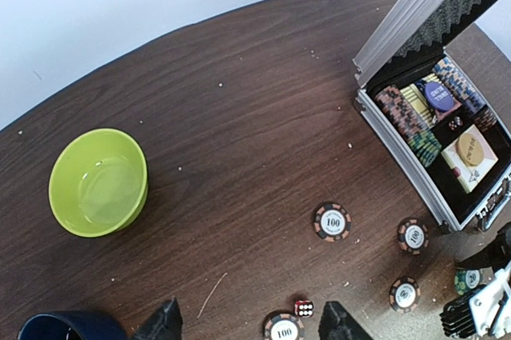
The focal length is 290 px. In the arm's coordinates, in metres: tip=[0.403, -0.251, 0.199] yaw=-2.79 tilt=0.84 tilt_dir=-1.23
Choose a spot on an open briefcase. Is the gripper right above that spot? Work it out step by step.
Open briefcase: pixel (397, 150)
Spot straight below the gripper: (249, 298)
Error right in the picture ≈ 0.175 m
Error up in the picture ≈ 0.156 m
Picture right, in the arm's axes = (cos(yaw), sin(yaw)) = (cos(-2.79), sin(-2.79)) = (-0.939, -0.344)
Picture up, in the arm's axes = (-sin(yaw), cos(yaw)) = (0.344, -0.939)
Move = error right × picture right + error up × picture up = 0.175 × (-0.939, -0.344) + 0.156 × (0.344, -0.939) = (-0.111, -0.207) m
Target = tip + move = (0.403, -0.251) + (-0.111, -0.207) = (0.292, -0.458) m
Length of the move = √((-0.111)² + (-0.207)²) = 0.235 m
Lined up (within 0.02 m)? 0.235 ≥ 0.02, so no
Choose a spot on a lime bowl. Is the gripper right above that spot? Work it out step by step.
Lime bowl: pixel (62, 216)
Spot straight below the gripper: (249, 298)
Error right in the picture ≈ -0.188 m
Error up in the picture ≈ 0.065 m
Picture right, in the arm's axes = (cos(yaw), sin(yaw)) = (cos(-2.79), sin(-2.79)) = (-0.939, -0.344)
Picture up, in the arm's axes = (-sin(yaw), cos(yaw)) = (0.344, -0.939)
Move = error right × picture right + error up × picture up = -0.188 × (-0.939, -0.344) + 0.065 × (0.344, -0.939) = (0.199, 0.004) m
Target = tip + move = (0.403, -0.251) + (0.199, 0.004) = (0.602, -0.247) m
Length of the move = √(0.199² + 0.004²) = 0.199 m
Lined up (within 0.02 m)? 0.199 ≥ 0.02, so no
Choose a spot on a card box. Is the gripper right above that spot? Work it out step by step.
Card box: pixel (470, 176)
Spot straight below the gripper: (249, 298)
Error right in the picture ≈ 0.280 m
Error up in the picture ≈ 0.120 m
Picture right, in the arm's axes = (cos(yaw), sin(yaw)) = (cos(-2.79), sin(-2.79)) = (-0.939, -0.344)
Picture up, in the arm's axes = (-sin(yaw), cos(yaw)) = (0.344, -0.939)
Move = error right × picture right + error up × picture up = 0.280 × (-0.939, -0.344) + 0.120 × (0.344, -0.939) = (-0.222, -0.209) m
Target = tip + move = (0.403, -0.251) + (-0.222, -0.209) = (0.181, -0.460) m
Length of the move = √((-0.222)² + (-0.209)²) = 0.305 m
Lined up (within 0.02 m)? 0.305 ≥ 0.02, so no
